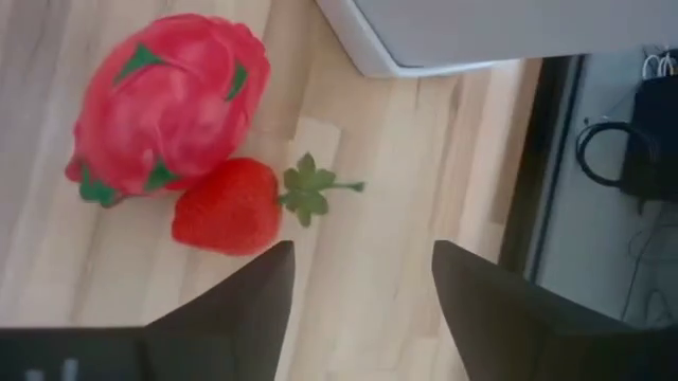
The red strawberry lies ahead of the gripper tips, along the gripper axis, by 16 mm.
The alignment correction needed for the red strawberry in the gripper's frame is 49 mm left and 4 mm up.
